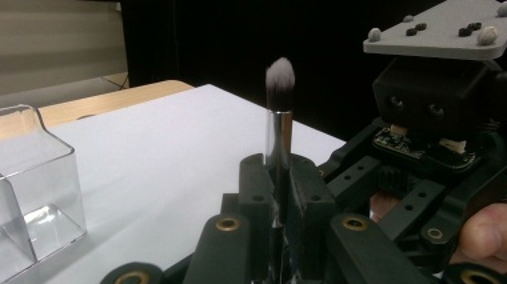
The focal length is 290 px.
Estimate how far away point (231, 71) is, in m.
1.25
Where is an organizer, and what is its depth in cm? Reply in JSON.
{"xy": [23, 207], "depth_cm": 19.0}
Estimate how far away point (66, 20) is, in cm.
134.9
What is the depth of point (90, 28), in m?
1.46
